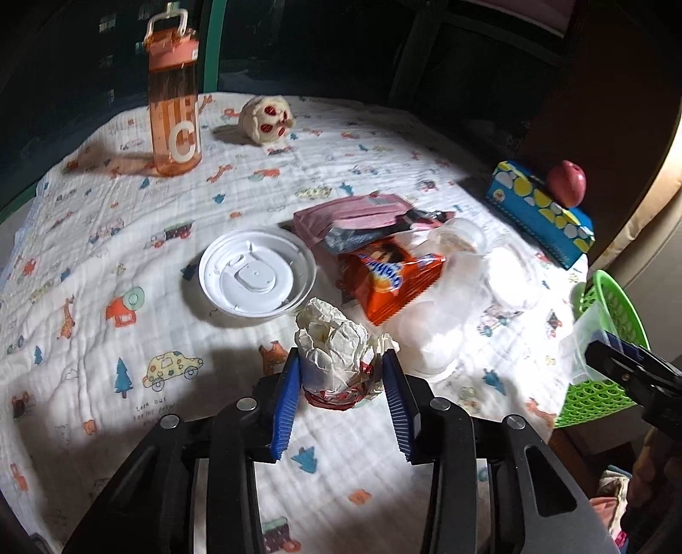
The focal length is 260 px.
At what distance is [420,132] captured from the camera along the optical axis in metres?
0.611

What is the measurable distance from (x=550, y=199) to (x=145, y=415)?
57.6cm

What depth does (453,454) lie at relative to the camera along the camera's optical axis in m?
0.052

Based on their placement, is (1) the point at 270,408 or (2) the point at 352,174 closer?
(1) the point at 270,408

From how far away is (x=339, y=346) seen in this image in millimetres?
112

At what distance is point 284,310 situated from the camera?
19.0 cm

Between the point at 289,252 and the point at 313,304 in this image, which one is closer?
the point at 313,304

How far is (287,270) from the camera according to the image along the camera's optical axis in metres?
0.227

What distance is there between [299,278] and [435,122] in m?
0.791

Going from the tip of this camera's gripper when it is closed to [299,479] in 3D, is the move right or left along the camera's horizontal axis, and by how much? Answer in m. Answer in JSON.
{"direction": "left", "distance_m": 0.025}

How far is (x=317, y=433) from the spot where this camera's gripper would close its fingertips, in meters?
0.064

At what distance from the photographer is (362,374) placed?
113 mm

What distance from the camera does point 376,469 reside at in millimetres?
143

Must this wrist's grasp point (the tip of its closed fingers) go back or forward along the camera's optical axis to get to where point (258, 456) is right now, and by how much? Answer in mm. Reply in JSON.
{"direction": "back", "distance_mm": 70}

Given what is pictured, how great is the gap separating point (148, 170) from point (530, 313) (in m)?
0.566

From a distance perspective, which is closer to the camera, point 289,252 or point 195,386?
point 195,386

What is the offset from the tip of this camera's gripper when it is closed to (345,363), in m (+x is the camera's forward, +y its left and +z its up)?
(-0.020, -0.003, 0.003)

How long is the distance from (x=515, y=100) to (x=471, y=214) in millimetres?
476

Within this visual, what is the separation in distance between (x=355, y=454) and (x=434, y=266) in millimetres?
147

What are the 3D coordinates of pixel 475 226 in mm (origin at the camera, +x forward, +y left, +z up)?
(235, -137, 64)

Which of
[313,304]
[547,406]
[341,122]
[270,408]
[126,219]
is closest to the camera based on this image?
[270,408]

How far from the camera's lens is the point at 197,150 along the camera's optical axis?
29.2 centimetres

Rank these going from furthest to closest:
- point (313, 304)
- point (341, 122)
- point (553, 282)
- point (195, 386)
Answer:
point (341, 122), point (553, 282), point (195, 386), point (313, 304)

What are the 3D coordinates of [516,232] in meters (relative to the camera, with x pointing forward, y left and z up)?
(0.376, -0.307, 0.099)

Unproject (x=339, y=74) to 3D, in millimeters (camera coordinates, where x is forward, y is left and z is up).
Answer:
(543, 3, 594)

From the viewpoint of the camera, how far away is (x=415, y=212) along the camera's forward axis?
0.242 m
